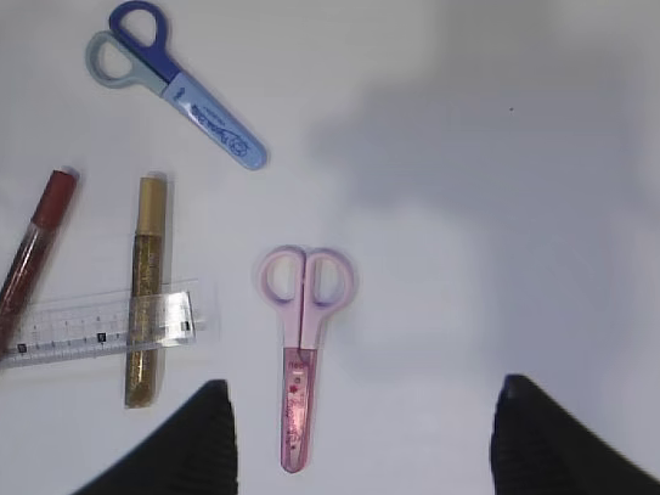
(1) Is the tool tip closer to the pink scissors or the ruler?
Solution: the pink scissors
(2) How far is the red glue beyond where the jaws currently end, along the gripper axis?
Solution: approximately 22.3 cm
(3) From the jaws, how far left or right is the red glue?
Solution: left: 18.6 cm
